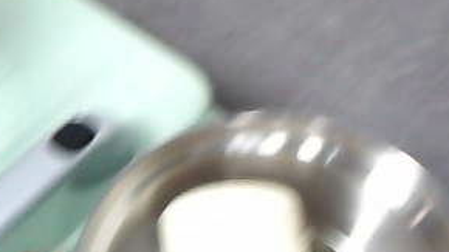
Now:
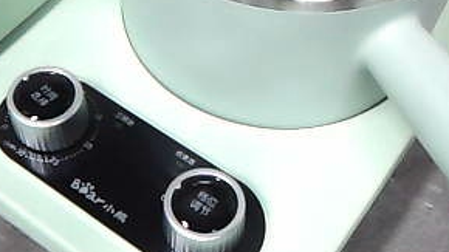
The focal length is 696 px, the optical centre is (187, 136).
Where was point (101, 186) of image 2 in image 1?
out of view
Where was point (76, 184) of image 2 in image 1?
out of view
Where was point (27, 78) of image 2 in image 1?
out of view
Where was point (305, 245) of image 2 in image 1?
out of view
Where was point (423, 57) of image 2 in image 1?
out of view
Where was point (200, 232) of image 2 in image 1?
out of view
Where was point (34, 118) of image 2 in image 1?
out of view
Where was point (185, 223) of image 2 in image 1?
out of view
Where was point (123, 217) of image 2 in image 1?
out of view
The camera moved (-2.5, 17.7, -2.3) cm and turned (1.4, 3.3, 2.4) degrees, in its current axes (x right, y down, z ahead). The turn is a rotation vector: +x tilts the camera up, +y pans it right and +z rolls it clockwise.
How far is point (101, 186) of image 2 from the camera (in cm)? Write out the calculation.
In image 1: out of view, so can't triangulate
Depth by eye ≈ 29.7 cm
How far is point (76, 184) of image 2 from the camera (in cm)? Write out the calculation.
In image 1: out of view, so can't triangulate
Depth by eye ≈ 29.7 cm
